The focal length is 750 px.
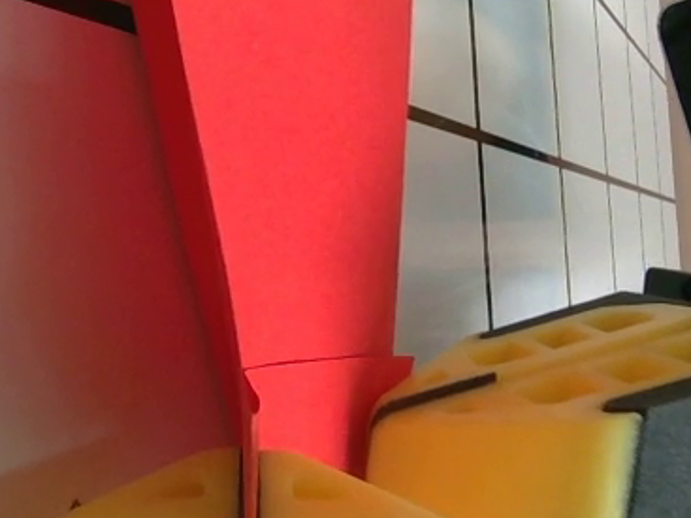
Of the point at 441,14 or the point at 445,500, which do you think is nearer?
the point at 445,500

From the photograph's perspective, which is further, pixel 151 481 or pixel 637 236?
pixel 637 236

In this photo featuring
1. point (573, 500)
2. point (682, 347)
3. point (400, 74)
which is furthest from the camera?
point (400, 74)

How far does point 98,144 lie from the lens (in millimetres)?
96

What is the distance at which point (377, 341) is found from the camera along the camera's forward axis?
0.145 meters

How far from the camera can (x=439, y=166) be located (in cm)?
20.4

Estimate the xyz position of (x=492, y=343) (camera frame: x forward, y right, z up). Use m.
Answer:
(0.148, 0.027, -0.016)

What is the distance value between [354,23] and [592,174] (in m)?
0.261

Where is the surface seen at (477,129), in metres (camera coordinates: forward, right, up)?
(0.233, 0.040, 0.040)

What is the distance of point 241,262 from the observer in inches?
4.61

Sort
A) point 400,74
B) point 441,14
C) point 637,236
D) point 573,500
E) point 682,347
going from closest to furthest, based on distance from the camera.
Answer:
point 573,500 → point 682,347 → point 400,74 → point 441,14 → point 637,236

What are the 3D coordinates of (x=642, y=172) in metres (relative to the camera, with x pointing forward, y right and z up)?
(0.514, 0.192, 0.057)

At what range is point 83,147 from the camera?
94 mm

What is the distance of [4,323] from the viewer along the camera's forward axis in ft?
0.271

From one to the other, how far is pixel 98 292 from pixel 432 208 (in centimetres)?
11.8

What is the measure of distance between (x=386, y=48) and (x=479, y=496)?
87mm

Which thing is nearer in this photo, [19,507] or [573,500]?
[19,507]

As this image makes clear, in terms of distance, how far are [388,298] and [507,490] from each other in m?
0.047

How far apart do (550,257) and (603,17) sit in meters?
0.197

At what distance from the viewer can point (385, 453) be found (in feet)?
0.410

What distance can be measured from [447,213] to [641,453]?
10.9 centimetres

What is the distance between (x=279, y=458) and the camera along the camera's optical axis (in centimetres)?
8.8

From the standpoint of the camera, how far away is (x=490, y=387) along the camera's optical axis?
129 millimetres
